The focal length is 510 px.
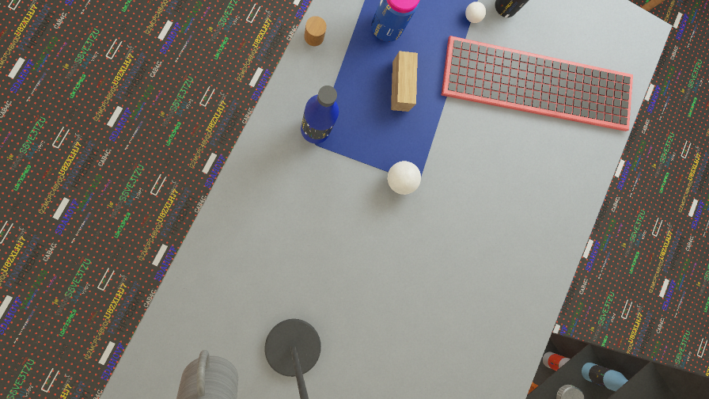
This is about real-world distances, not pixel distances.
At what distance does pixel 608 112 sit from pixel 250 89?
50.37 inches

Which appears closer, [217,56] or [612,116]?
[612,116]

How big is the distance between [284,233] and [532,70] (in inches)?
24.98

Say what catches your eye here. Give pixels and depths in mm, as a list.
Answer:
- block [404,81]: 1024 mm
- mug [214,381]: 667 mm
- ball [403,177]: 994 mm

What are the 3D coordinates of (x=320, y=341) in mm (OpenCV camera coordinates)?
(-66, 277, 1004)

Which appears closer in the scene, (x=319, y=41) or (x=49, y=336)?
(x=319, y=41)

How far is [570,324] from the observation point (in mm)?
2061

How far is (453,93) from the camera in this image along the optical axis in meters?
1.08

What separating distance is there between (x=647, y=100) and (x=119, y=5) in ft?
7.16

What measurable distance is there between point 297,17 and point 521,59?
115.0cm

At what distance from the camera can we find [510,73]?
1107 millimetres

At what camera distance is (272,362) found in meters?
0.97

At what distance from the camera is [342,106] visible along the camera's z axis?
41.63 inches

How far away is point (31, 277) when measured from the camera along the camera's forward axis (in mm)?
1768

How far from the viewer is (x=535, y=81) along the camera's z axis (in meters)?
1.11

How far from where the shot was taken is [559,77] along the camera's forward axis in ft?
3.69

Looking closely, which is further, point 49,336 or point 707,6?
point 707,6

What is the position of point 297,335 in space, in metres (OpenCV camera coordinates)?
(-0.110, 0.260, 0.985)
